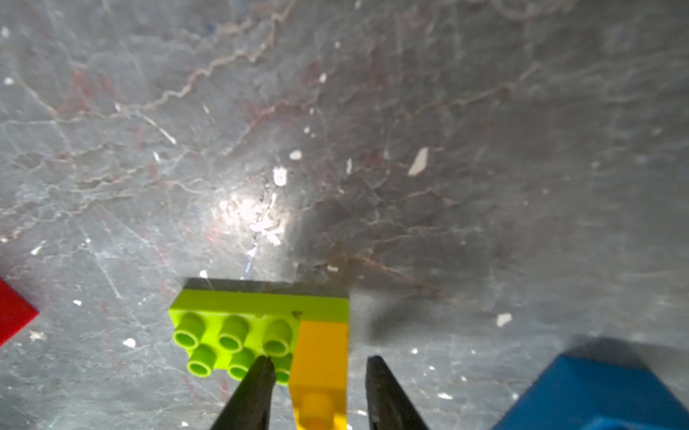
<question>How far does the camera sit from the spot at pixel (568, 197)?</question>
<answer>72 millimetres</answer>
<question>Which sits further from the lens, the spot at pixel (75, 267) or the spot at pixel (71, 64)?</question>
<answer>The spot at pixel (75, 267)</answer>
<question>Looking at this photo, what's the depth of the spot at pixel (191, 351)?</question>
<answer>95 millimetres</answer>
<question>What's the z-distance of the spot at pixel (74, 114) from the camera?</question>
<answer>66 millimetres</answer>
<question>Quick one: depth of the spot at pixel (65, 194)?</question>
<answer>79 millimetres</answer>
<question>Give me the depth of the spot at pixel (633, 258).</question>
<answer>79 millimetres</answer>
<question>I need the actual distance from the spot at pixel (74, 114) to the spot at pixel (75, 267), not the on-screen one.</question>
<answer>61 millimetres</answer>
